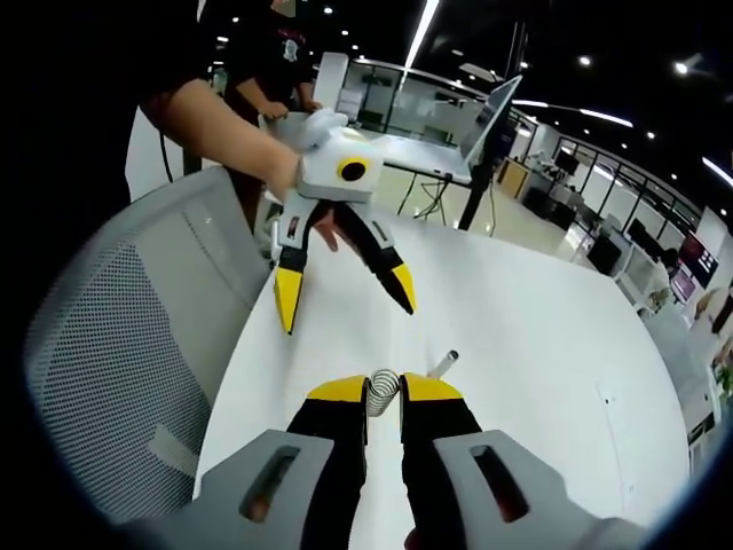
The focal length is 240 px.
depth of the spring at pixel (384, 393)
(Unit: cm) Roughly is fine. 12 cm
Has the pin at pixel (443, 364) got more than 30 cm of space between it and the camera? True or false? false
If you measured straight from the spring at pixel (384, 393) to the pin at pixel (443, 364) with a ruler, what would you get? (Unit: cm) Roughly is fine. 13 cm
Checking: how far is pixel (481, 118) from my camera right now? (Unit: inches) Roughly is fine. 18 in
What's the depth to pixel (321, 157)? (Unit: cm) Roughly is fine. 19 cm
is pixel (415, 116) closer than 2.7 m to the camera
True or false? false
